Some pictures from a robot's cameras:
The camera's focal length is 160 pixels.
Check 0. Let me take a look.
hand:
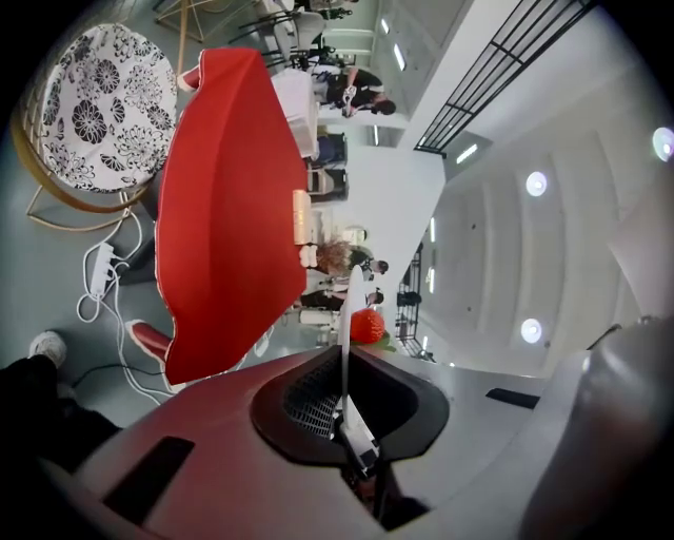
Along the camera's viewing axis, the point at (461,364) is 4.71 metres out.
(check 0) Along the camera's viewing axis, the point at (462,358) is 4.74 metres out.
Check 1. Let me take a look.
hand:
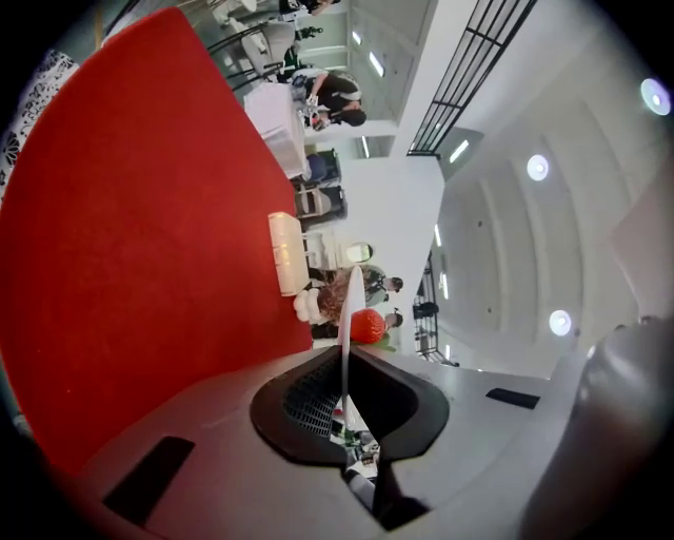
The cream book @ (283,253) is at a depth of 0.39 metres.
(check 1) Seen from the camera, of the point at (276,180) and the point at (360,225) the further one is the point at (360,225).
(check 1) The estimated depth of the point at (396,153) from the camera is 3.22 metres.
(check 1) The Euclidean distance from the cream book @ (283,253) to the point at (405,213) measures 3.52 metres.
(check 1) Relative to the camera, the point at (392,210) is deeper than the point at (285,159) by 2.08 metres.
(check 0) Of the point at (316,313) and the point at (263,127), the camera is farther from the point at (316,313).
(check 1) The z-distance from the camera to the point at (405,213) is 3.30 metres.
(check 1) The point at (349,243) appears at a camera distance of 3.26 metres.
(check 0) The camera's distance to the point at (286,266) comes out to 0.56 metres.
